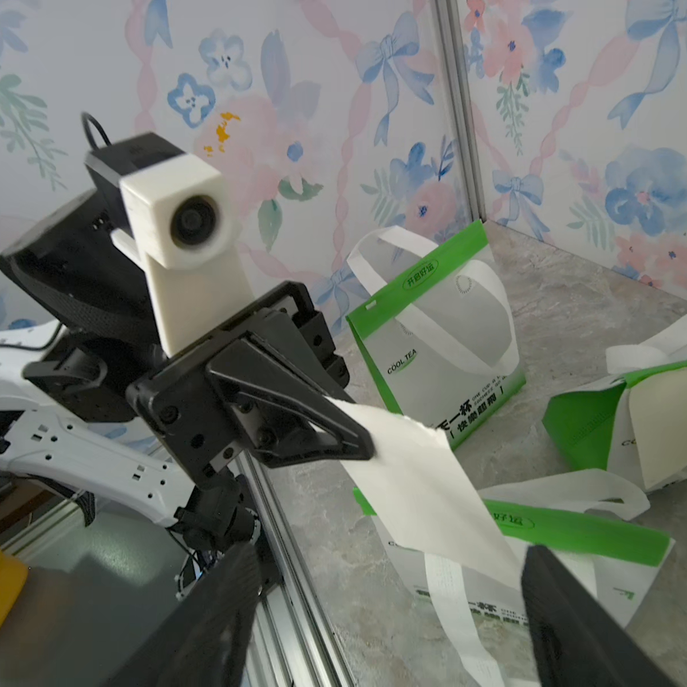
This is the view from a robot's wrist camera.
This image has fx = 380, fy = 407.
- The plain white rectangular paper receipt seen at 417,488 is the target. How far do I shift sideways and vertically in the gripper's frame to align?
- 6 millimeters right, then 27 millimeters down
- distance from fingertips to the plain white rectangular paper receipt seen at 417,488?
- 57 millimeters
